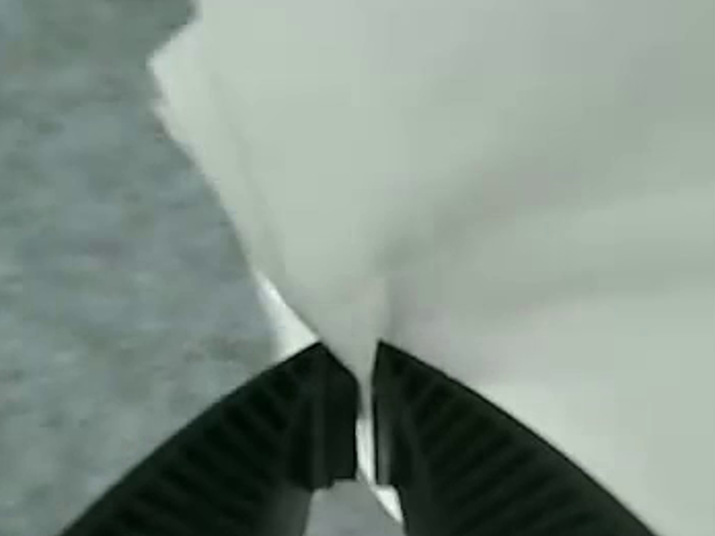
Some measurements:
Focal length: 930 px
estimated depth of the point at (426, 438) (cm): 11.1
which farther the point at (245, 520) vs the point at (705, 214): point at (705, 214)
depth at the point at (570, 514) (cm): 9.4
the point at (198, 220) observed depth (cm): 17.8
the point at (183, 471) distance from viewpoint (cm): 10.3
the point at (173, 368) camera depth (cm): 19.0
line length the point at (426, 438) to the point at (183, 471) (cm): 2.8
